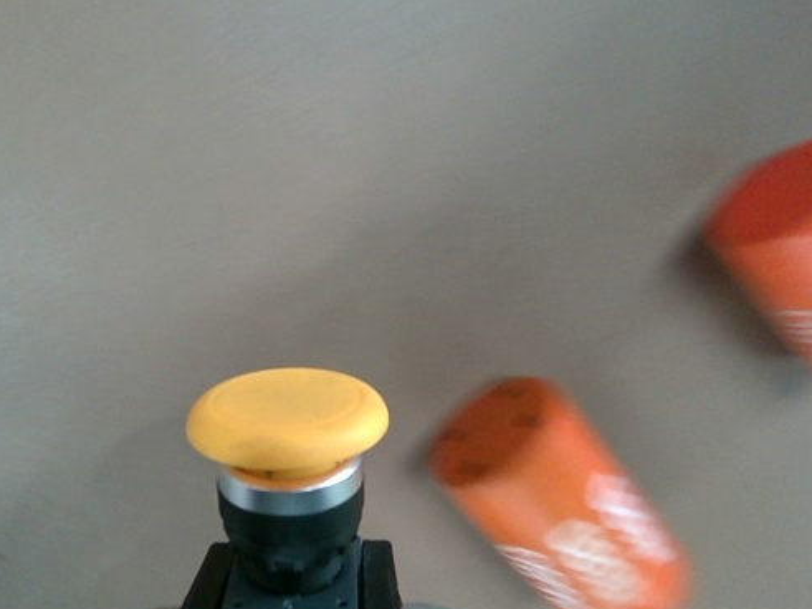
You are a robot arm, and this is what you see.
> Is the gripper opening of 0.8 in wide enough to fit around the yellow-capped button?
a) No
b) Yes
a)
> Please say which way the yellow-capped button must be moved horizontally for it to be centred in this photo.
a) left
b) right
b)
